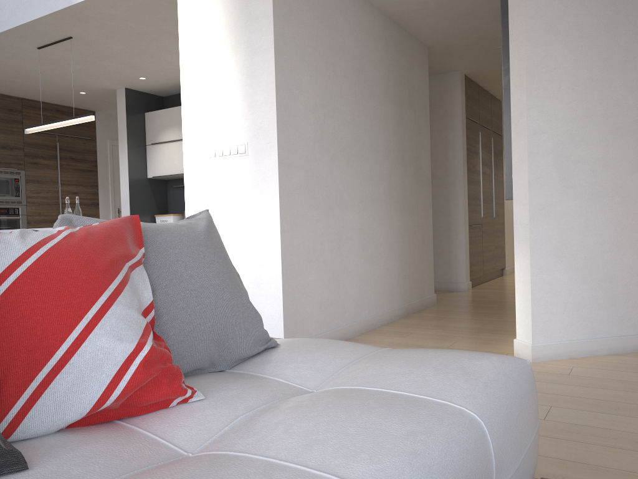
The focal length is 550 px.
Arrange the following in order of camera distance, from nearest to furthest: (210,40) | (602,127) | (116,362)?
1. (116,362)
2. (602,127)
3. (210,40)

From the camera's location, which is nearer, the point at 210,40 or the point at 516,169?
the point at 516,169

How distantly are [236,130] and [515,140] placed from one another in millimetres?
1637

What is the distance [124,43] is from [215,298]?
432cm

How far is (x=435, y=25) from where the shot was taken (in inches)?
188

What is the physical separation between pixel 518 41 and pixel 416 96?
6.52ft

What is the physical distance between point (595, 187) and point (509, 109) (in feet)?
2.16

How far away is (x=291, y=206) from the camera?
3308 mm

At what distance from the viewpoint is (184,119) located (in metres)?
3.57

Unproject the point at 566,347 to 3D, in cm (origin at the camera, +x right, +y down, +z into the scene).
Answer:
(140, 61, 311)

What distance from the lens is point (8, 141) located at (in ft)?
21.9

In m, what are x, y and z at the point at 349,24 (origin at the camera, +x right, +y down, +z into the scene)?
(0.22, -1.55, 3.97)

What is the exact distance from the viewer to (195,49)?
11.5 feet

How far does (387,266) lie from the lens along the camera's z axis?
14.7 feet

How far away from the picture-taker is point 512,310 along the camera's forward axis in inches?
192

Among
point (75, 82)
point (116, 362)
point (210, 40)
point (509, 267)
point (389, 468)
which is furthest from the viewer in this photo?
point (509, 267)

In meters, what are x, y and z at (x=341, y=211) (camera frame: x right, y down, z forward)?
(0.15, -0.19, 3.82)

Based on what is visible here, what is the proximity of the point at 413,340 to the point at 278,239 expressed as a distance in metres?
1.23

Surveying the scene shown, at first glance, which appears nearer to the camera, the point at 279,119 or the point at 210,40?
the point at 279,119

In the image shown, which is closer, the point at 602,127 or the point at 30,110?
the point at 602,127

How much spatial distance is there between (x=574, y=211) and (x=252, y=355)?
233cm

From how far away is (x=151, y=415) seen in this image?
109 cm

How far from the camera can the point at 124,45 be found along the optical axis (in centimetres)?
504
